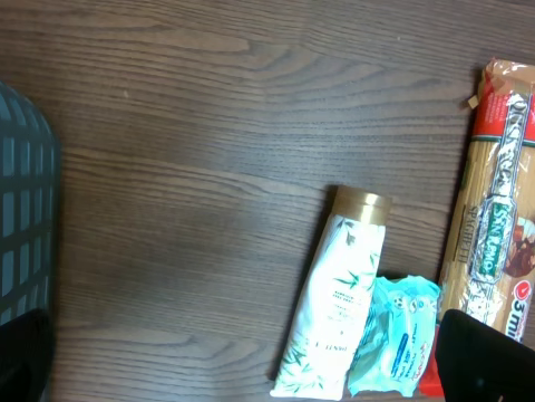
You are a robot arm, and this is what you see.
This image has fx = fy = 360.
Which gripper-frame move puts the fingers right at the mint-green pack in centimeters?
Looks like 13.9cm right, 20.5cm down and 16.3cm forward.
